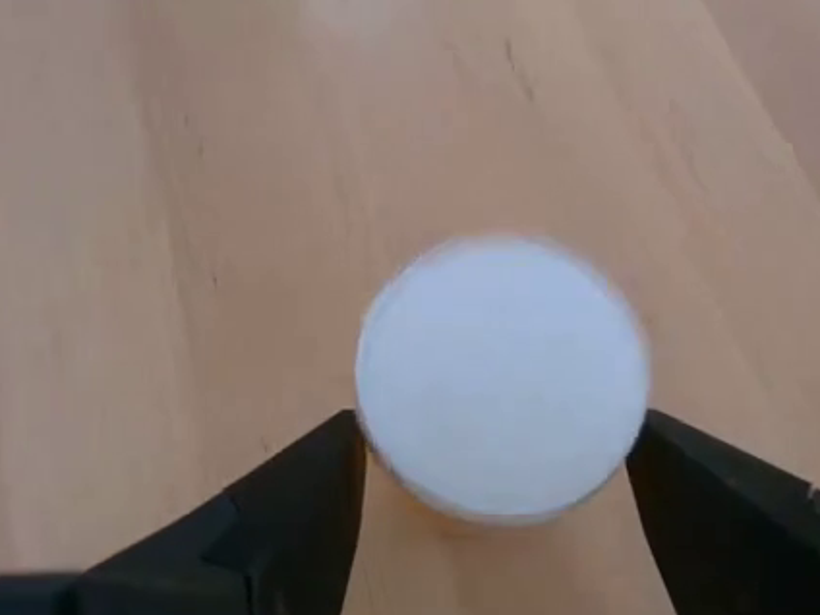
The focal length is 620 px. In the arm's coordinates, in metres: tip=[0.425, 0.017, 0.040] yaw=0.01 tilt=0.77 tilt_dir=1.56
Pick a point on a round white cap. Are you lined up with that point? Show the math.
Round white cap: at (501, 374)
Where the gripper would land, going straight down: (511, 437)
Offset right in the picture: about -0.003 m
Offset up in the picture: about 0.007 m
Picture right, in the arm's axes = (cos(yaw), sin(yaw)) = (cos(0.01), sin(0.01)) = (1.000, 0.010)
Picture up, in the arm's axes = (-sin(yaw), cos(yaw)) = (-0.010, 1.000)
Move = offset right * picture right + offset up * picture up = -0.003 * (1.000, 0.010) + 0.007 * (-0.010, 1.000) = (-0.003, 0.007) m
Goal = tip + move = (0.425, 0.017) + (-0.003, 0.007) = (0.422, 0.024) m
Distance to move = sqrt((-0.003)^2 + 0.007^2) = 0.008 m
Lined up (within 0.02 m)? 0.008 < 0.02, so yes
